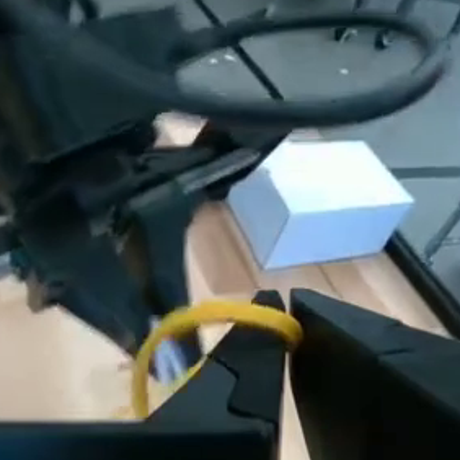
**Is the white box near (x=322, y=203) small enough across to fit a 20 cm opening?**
Yep

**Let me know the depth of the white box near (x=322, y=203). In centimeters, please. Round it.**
50 cm from the camera.

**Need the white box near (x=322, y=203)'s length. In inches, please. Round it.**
Estimated 7 in.

